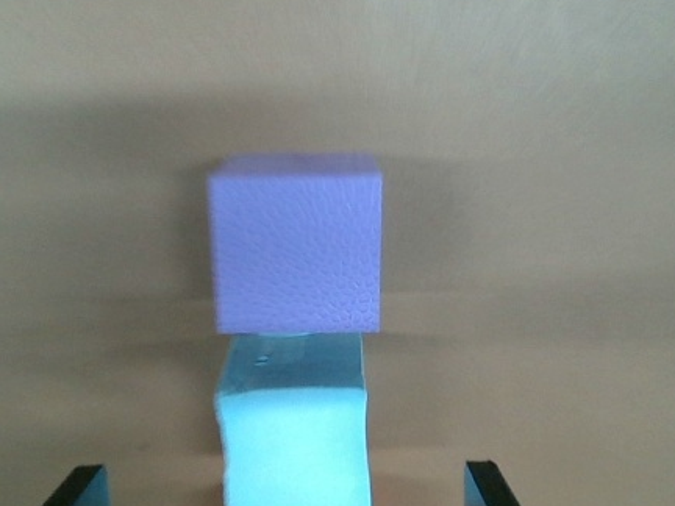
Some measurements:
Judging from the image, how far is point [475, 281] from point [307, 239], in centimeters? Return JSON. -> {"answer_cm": 10.3}
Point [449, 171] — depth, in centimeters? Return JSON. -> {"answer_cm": 26.7}
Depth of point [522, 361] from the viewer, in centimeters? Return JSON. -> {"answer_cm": 29.6}
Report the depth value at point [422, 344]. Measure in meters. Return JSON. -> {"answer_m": 0.293}
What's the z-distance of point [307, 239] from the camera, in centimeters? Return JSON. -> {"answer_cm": 21.4}
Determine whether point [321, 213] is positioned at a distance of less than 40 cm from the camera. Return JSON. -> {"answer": true}
